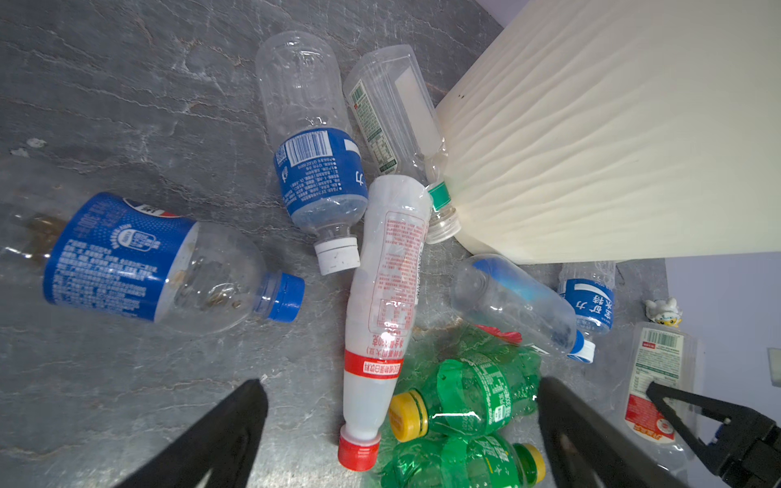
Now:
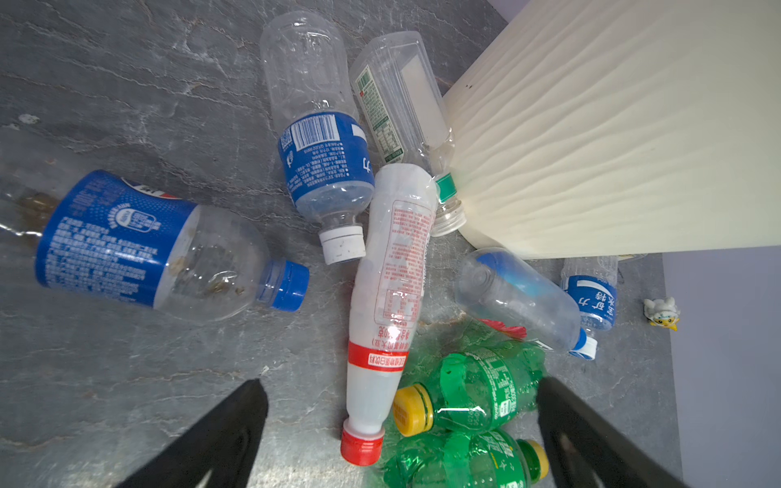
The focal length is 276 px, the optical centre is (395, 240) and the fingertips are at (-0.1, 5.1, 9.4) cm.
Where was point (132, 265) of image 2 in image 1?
[133, 282]
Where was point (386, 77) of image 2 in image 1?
[378, 90]
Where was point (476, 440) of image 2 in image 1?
[472, 445]
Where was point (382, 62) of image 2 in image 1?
[374, 76]
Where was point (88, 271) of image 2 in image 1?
[92, 289]
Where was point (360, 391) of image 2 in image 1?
[356, 398]
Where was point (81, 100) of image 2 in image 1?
[86, 123]
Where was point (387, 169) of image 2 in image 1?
[381, 181]
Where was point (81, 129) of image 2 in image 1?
[85, 150]
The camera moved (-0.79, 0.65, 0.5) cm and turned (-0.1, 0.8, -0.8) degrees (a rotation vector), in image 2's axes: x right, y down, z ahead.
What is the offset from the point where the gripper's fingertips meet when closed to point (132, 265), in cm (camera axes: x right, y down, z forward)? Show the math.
In image 1: (133, 282)
Lens distortion: small
With the camera's turn undone = (133, 282) rotated by (0.1, -0.8, 0.8) degrees = (125, 278)
Shift in y = 278 - 265 = 13 px
Pixels from centre = 278 - 240 = 38 px
Depth = (focal length × move down - pixels from centre × move ahead) / shift = (276 × 0.65 - 38 × 0.5) / 13 = (179.4 - 19) / 13 = 160.4 / 13 = 12.3 cm
Right of the camera = (x - centre x) × depth / focal length = (132 - 395) × 12.3 / 276 = -11.7 cm
Down from the camera = (y - centre y) × depth / focal length = (265 - 240) × 12.3 / 276 = 1.1 cm
Offset = (right, down, depth) - fingertips = (-11.7, 1.1, 12.3) - (-0.1, 5.1, 9.4) = (-11.6, -4.0, 2.9) cm
Between the fingers? no
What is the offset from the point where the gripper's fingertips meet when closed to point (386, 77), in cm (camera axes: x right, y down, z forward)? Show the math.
In image 1: (378, 90)
Lens distortion: small, but non-square pixels can throw off triangulation
Depth ≈ 21.8 cm
Right of the camera ≈ -0.7 cm
Down from the camera ≈ -12.0 cm
Offset = (right, down, depth) - fingertips = (-0.7, -12.0, 21.8) - (-0.1, 5.1, 9.4) = (-0.6, -17.1, 12.4) cm
Between the fingers? no
